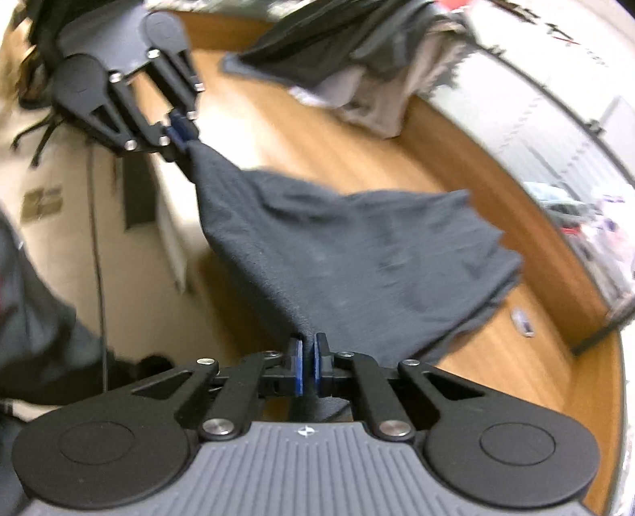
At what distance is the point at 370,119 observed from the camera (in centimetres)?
71.8

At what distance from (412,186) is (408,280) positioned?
280 millimetres

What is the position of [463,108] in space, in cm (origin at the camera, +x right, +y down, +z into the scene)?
(34.5, -36.1, 59.0)

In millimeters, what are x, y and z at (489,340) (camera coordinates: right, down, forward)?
(228, 106, 339)

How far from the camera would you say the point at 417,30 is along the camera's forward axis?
1.758ft

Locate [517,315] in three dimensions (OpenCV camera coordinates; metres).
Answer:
(0.329, 0.090, 0.407)

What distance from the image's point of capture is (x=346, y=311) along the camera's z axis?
0.27 m

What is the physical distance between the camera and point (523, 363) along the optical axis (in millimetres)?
335

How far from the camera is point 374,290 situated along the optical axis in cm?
30.5

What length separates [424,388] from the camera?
0.07 m

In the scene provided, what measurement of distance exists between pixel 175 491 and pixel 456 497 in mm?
49

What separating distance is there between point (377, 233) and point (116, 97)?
314mm

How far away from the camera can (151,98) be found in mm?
407

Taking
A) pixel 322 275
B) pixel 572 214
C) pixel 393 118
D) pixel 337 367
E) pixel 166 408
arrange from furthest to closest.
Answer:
pixel 393 118
pixel 572 214
pixel 322 275
pixel 337 367
pixel 166 408

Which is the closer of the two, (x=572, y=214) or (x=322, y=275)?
(x=322, y=275)

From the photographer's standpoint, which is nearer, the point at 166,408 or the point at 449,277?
the point at 166,408

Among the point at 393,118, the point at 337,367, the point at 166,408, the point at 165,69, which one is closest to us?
the point at 166,408

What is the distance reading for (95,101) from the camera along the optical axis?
112mm

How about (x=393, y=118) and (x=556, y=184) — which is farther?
(x=393, y=118)

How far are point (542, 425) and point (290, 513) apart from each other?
0.06m

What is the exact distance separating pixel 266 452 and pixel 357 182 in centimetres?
44.7

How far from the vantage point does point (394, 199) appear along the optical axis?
1.352 ft

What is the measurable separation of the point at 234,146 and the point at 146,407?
40.5 cm
